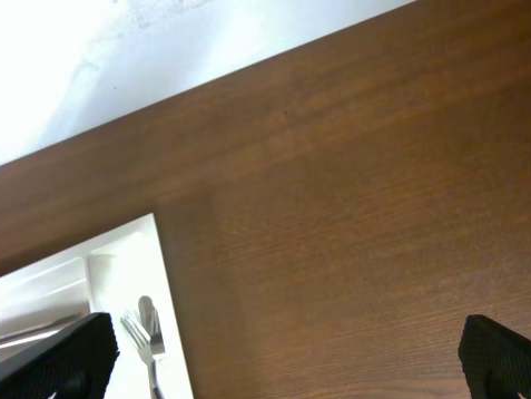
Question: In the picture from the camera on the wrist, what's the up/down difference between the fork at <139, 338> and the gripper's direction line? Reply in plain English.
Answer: Target offset 23.9 cm down.

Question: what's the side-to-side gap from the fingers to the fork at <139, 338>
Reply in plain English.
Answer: 16.4 cm to the left or so.

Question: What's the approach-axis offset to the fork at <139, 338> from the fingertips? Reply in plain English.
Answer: Approx. 23.0 cm.

